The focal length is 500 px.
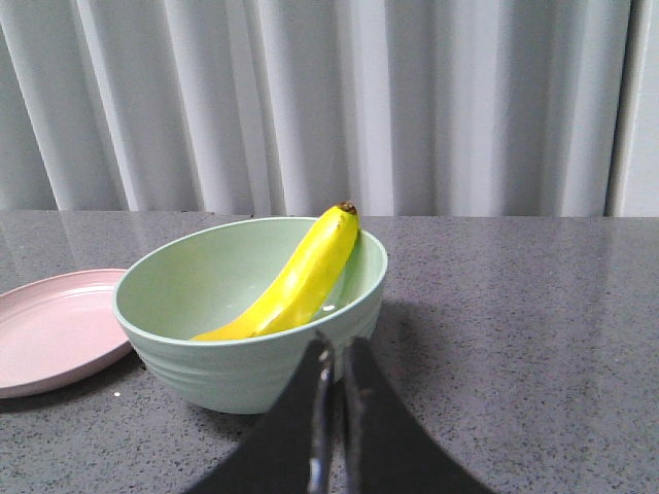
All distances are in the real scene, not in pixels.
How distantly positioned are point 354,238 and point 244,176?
41.3 centimetres

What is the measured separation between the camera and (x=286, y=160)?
0.734 metres

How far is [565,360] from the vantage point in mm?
388

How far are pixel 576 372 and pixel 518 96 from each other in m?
0.368

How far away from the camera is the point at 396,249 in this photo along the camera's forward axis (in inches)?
23.80

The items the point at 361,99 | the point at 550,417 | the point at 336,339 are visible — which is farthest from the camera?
the point at 361,99

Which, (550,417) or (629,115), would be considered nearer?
(550,417)

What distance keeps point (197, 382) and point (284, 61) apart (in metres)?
0.487

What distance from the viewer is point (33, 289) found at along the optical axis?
1.784ft

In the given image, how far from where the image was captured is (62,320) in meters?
0.514

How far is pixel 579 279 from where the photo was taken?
499mm

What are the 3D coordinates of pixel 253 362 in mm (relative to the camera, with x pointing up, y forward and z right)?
(-73, 292, -46)

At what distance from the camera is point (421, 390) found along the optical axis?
14.65 inches

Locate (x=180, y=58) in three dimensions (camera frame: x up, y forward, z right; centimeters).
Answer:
(24.8, 70.8, -21.3)

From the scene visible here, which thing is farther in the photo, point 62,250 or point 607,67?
point 62,250

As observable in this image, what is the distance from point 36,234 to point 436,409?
2.260 ft

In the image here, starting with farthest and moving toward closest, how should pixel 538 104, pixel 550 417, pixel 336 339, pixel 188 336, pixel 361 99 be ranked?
pixel 361 99, pixel 538 104, pixel 188 336, pixel 550 417, pixel 336 339

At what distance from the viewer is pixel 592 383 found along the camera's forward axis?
0.363 m

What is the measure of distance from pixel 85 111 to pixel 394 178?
0.499 metres

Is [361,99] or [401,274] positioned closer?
[401,274]

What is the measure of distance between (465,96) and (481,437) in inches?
17.48

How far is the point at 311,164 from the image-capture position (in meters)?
0.732

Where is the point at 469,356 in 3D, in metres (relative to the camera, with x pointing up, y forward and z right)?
(-0.096, 0.404, 0.108)
